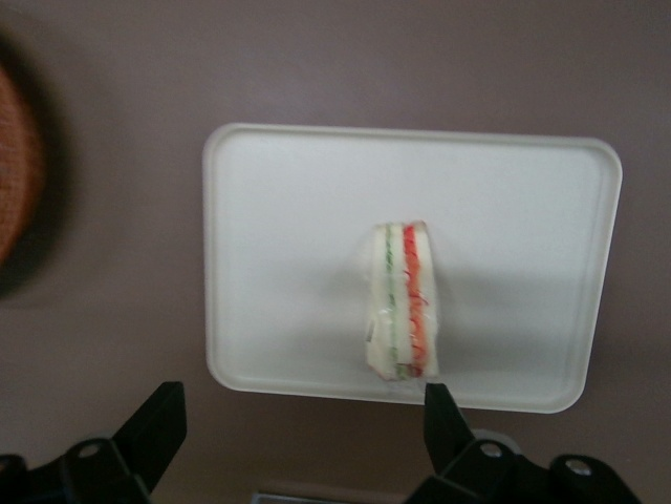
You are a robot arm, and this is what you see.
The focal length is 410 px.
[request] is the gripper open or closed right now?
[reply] it's open
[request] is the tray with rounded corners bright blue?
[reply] no, it's white
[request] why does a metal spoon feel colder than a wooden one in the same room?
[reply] metal conducts heat away from your hand faster than wood does.
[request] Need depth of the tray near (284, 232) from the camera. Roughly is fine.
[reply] From the lens, the tray near (284, 232) is about 16 in away.
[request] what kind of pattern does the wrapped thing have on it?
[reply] it has lengthwise stripes of white, green and red-orange.
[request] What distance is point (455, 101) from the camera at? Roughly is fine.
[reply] Point (455, 101) lies at roughly 14 in from the camera.
